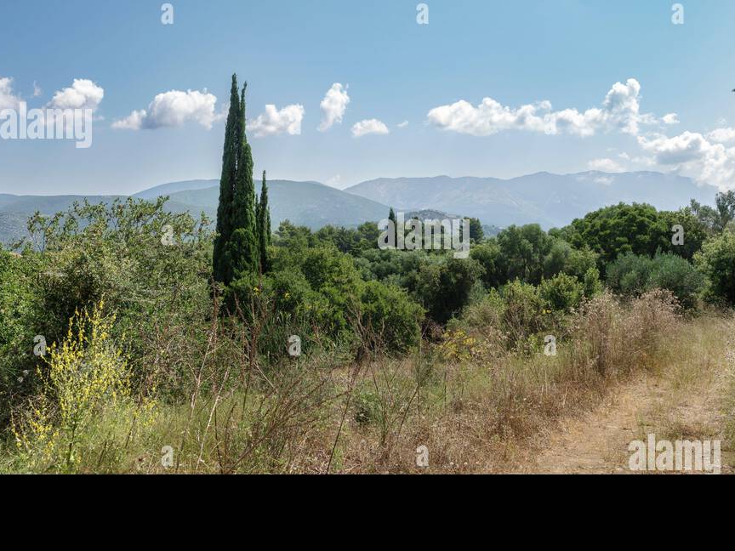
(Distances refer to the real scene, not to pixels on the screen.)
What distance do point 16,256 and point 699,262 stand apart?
19708 mm

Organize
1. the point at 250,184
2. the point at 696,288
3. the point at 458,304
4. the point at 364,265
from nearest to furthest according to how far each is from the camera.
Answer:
the point at 696,288 < the point at 250,184 < the point at 458,304 < the point at 364,265

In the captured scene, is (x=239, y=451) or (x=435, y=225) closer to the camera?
(x=239, y=451)

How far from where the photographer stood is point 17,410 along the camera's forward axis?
6.01 m

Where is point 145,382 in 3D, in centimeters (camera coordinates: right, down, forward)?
(-219, 106, 559)

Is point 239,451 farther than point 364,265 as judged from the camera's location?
No

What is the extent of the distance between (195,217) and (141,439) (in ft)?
40.7

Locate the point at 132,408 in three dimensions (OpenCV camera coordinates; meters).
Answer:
(-1.74, 1.00, 4.23)

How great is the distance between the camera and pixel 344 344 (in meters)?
9.23

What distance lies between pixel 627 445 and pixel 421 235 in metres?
37.3

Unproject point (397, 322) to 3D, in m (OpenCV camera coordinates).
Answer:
(1.10, 1.64, 18.57)

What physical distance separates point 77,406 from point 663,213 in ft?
120

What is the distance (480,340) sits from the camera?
8.39 m

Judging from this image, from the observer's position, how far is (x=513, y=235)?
31725 millimetres

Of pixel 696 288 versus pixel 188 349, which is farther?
pixel 696 288

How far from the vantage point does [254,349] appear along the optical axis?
3307 mm

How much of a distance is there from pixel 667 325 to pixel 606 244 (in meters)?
24.8

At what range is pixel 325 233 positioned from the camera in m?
58.0

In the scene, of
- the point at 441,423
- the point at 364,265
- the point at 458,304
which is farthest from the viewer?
the point at 364,265

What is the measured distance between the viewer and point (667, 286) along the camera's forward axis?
1679 centimetres

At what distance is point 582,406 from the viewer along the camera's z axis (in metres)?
6.41

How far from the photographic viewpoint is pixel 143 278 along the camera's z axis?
351 inches

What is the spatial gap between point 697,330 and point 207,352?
9364 mm
